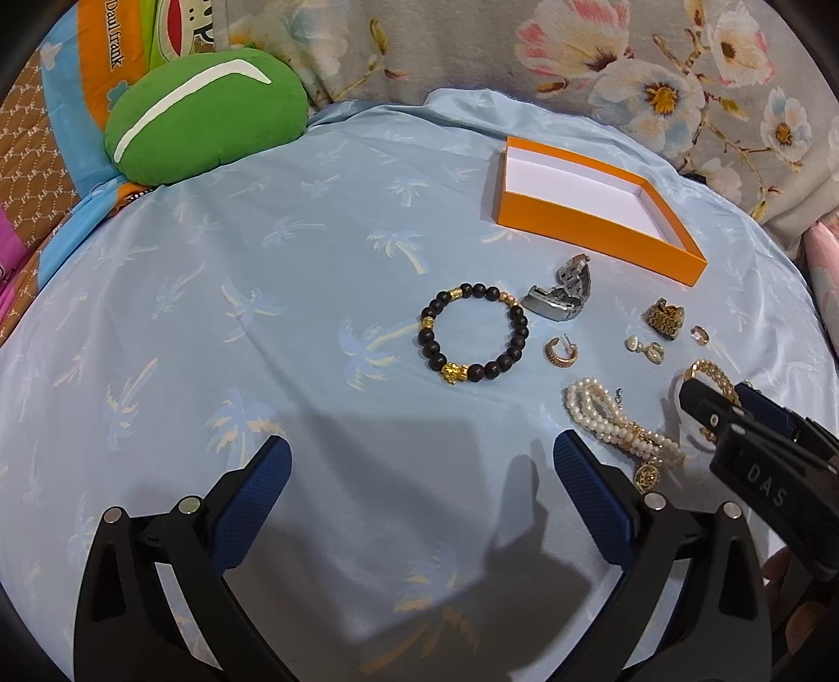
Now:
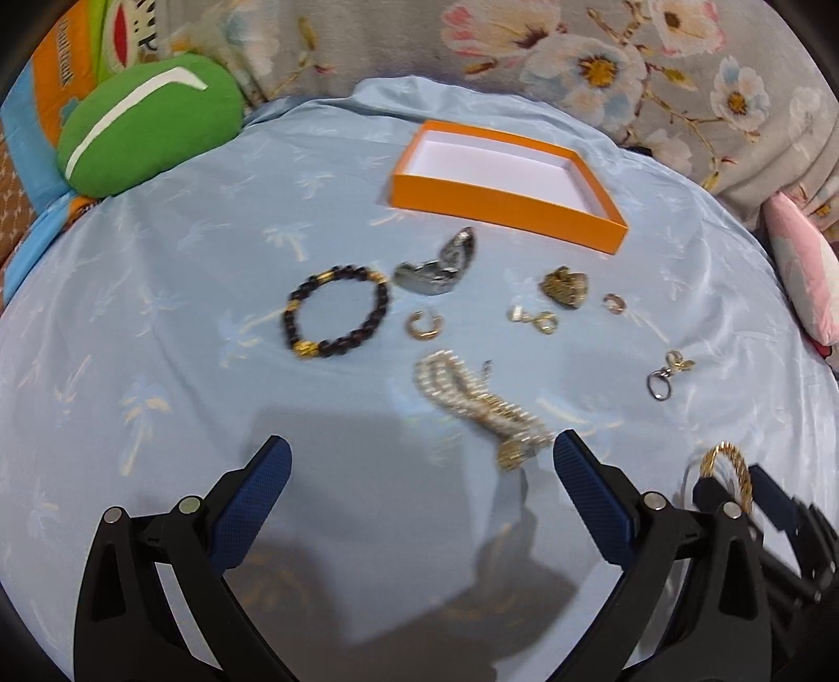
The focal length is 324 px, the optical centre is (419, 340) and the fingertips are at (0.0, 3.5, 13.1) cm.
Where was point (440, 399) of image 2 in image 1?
[591, 426]
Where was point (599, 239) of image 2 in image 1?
[681, 271]
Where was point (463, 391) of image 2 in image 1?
[610, 418]
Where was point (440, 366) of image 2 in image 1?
[587, 394]
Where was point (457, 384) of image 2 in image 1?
[605, 412]
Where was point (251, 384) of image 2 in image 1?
[396, 410]
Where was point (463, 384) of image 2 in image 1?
[611, 412]
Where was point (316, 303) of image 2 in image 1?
[449, 321]
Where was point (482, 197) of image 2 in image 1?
[580, 221]
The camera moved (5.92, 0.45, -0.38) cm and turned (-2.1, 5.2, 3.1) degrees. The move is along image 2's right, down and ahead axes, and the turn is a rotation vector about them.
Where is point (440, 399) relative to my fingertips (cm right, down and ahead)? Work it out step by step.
In image 1: (591, 426)
Lens distortion: too large to triangulate
Depth ~ 14.4 cm
Right of the camera = (x - centre x) * depth / focal length = (440 - 419) * 14.4 / 324 = 0.9 cm
Down from the camera = (y - centre y) * depth / focal length = (399 - 340) * 14.4 / 324 = 2.6 cm
Offset = (right, down, depth) - fingertips = (0.9, 2.6, 14.4) - (0.0, 3.5, 13.1) = (0.9, -0.9, 1.3) cm
Is that point where the fingertips would close? no
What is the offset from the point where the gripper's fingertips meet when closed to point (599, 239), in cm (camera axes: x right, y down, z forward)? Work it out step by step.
In image 1: (681, 271)
Lens distortion: too large to triangulate
Depth ~ 24.3 cm
Right of the camera ~ 15.8 cm
Down from the camera ~ -8.9 cm
Offset = (right, down, depth) - fingertips = (15.8, -8.9, 24.3) - (0.0, 3.5, 13.1) = (15.8, -12.4, 11.2) cm
Is that point where the fingertips would close? no
